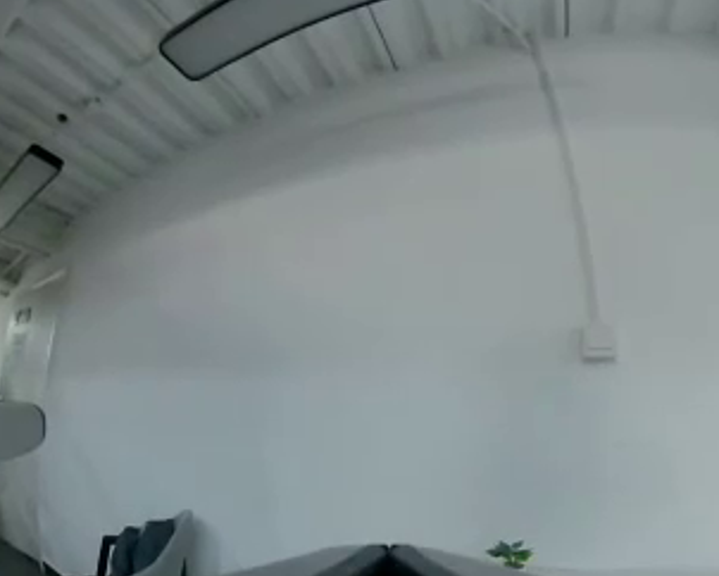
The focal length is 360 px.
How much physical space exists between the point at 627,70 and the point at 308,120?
4.153 feet

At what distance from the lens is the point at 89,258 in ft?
6.94

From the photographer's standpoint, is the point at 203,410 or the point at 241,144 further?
the point at 241,144

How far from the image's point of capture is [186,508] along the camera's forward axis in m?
1.10

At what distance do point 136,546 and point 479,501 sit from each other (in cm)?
119.4

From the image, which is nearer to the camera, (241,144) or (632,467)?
(632,467)

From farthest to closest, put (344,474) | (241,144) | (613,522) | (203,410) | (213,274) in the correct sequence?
1. (241,144)
2. (213,274)
3. (203,410)
4. (344,474)
5. (613,522)

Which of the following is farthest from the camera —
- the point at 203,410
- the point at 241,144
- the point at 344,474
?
the point at 241,144

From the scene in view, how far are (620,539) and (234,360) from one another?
128.7cm

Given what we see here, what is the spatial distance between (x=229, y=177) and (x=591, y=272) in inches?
59.94

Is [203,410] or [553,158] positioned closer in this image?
[553,158]

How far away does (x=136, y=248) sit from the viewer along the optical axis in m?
1.83

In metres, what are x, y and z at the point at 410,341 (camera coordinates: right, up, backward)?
(0.143, -0.147, -0.986)

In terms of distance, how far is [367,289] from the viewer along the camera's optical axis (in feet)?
3.64

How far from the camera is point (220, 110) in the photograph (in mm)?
1744

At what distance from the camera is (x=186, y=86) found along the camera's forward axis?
5.200 feet

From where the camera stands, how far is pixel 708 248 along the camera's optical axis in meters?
0.73

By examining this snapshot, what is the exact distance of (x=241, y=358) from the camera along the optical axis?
4.022ft

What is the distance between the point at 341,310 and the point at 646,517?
1011 millimetres

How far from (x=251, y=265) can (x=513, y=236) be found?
93.0 centimetres

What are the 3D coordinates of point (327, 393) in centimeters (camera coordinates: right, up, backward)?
(-9.9, -31.2, -103.3)

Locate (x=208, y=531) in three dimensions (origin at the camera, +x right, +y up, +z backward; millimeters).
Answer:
(-556, -825, -1028)

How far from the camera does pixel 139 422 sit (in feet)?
4.48
